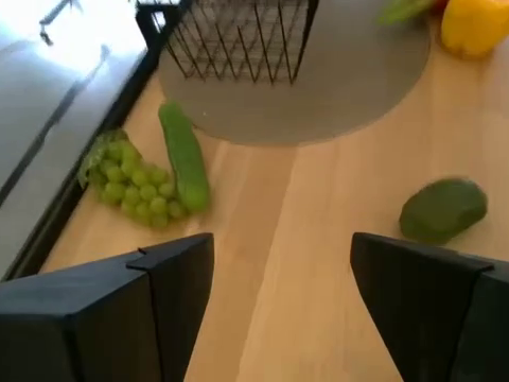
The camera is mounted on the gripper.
Left of the end effector or right of it, where's the cucumber located at column 186, row 157?
left
Left of the end effector or right of it, where's the small dark green avocado?
right
How far ahead of your fingertips is the cucumber located at column 186, row 157, counting only the way the gripper faces in m? A rough figure will do.
0.27
I'd like the distance from the camera to the small dark green avocado. Give it in m. A rough figure will do.
0.29
